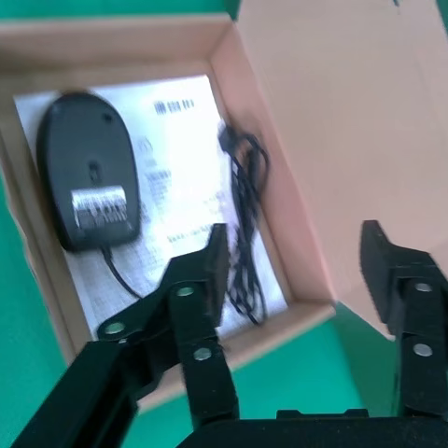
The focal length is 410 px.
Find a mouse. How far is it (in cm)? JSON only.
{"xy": [86, 163], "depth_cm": 26.3}
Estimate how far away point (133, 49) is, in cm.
29.2
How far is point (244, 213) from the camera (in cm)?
31.9
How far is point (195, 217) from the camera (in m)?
0.32
